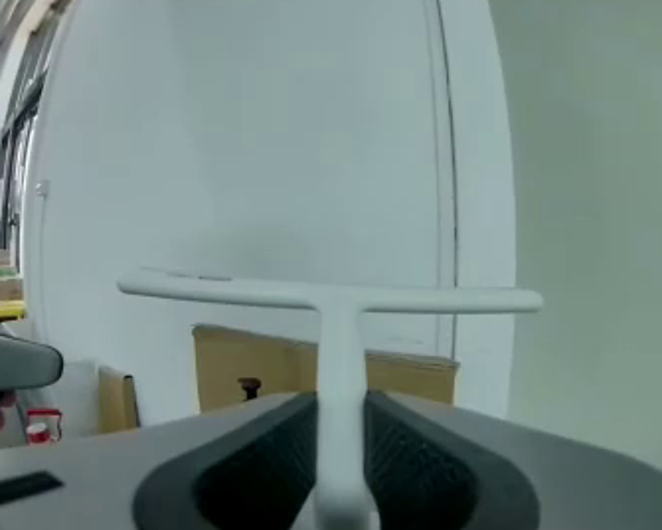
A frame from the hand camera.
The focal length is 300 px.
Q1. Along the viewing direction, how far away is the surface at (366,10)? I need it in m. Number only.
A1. 0.523

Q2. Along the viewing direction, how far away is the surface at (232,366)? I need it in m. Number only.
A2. 0.655

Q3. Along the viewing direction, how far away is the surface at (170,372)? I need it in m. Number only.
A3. 0.781

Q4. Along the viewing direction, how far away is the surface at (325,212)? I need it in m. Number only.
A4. 0.573

